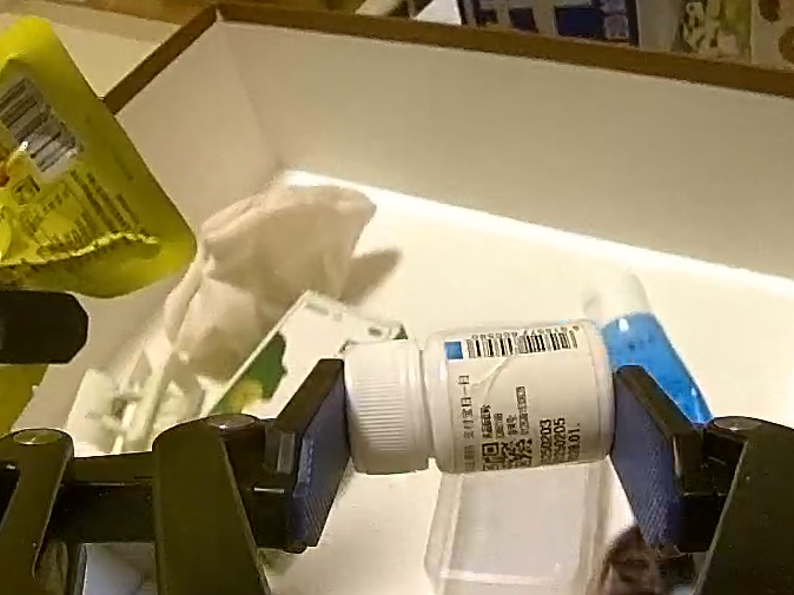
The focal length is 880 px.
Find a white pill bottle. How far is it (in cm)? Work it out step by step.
Position in the image: (498, 397)
Edge pixels: (473, 330), (486, 470)
Size in the image = sqrt((486 - 473)^2 + (470 - 330)^2) = 141 px
True size ≈ 2.2 cm
Depth = focal length * true size / size in the image = 880 * 2.2 / 141 = 13.7 cm
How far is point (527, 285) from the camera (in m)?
0.419
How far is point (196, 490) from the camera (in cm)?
7.9
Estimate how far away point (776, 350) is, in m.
0.364
